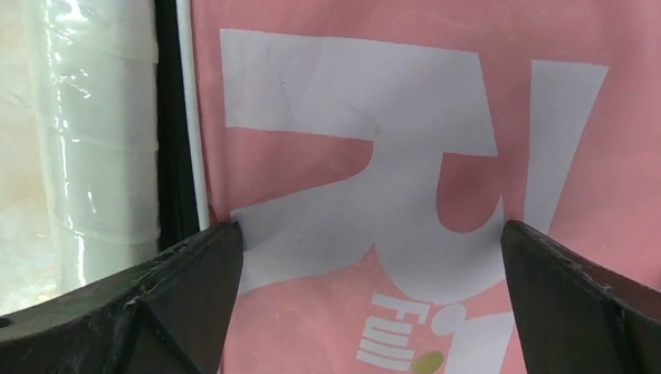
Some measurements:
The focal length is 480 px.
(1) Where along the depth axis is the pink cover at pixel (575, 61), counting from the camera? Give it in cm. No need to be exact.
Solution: 12
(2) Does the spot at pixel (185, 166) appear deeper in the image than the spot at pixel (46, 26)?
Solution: Yes
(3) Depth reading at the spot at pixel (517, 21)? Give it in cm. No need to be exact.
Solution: 12
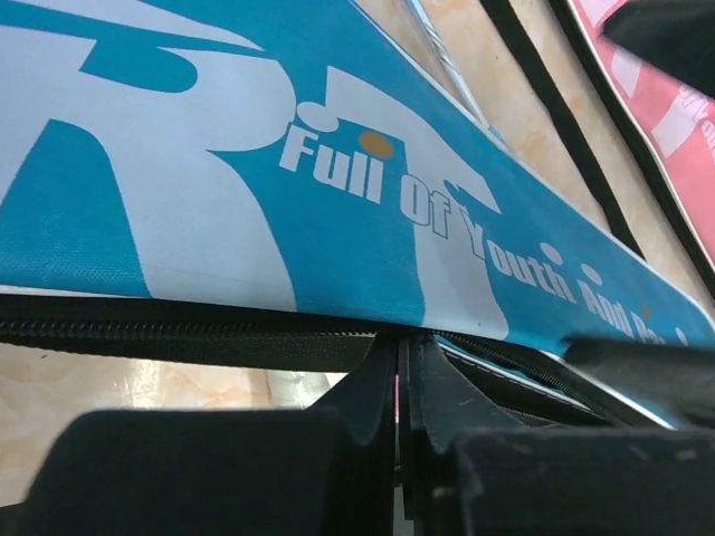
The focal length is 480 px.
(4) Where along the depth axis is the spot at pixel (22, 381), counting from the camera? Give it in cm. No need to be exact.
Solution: 21
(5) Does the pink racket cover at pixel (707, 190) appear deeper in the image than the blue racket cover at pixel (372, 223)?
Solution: Yes
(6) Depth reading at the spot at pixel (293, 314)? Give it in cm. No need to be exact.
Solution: 11
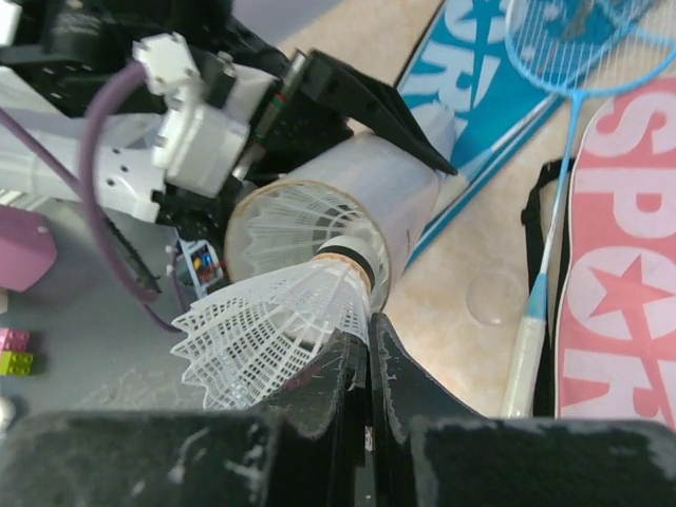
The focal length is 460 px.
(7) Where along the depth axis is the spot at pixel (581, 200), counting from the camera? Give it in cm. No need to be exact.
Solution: 45
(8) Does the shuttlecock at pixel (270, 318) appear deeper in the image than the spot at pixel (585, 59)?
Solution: No
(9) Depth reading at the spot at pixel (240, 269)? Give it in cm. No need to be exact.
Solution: 19
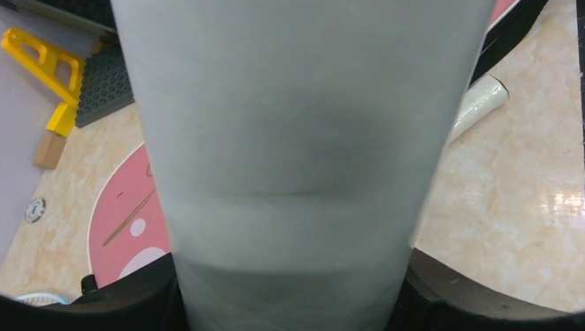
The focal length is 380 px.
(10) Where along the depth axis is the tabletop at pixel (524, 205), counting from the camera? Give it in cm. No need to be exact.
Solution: 30
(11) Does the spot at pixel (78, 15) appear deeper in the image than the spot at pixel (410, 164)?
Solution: Yes
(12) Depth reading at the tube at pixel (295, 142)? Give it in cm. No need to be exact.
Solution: 6
